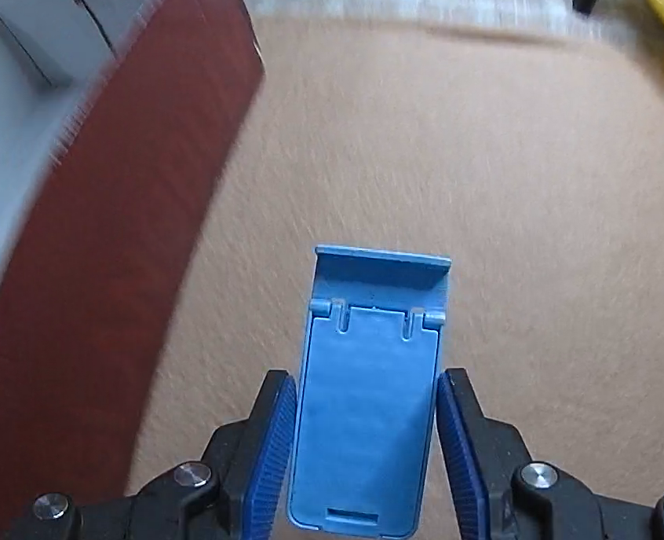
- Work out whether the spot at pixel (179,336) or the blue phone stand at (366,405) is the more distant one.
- The spot at pixel (179,336).
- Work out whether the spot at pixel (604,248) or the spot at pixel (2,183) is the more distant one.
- The spot at pixel (2,183).
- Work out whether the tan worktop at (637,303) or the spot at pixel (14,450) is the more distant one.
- The tan worktop at (637,303).
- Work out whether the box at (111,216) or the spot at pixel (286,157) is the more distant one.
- The spot at pixel (286,157).
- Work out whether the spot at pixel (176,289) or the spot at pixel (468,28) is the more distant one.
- The spot at pixel (468,28).
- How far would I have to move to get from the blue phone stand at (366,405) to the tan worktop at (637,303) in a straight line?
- 14.5 cm.
